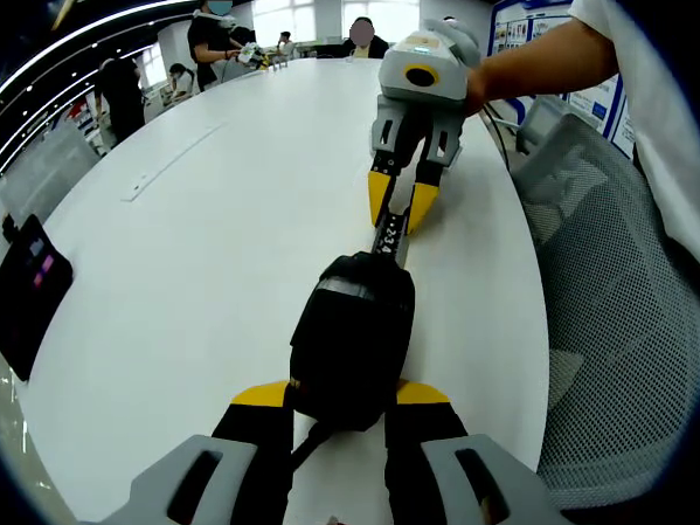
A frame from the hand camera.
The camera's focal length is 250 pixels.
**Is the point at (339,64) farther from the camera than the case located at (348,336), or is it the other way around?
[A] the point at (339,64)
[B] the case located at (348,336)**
A

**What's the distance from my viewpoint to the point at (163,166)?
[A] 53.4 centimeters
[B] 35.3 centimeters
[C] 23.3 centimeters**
B

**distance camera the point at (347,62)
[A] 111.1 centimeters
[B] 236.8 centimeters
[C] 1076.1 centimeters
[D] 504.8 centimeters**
A

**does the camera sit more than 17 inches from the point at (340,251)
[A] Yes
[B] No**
B

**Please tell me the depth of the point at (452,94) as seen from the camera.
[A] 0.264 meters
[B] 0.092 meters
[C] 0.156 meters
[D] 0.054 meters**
C

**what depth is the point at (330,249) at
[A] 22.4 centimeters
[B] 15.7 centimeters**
A

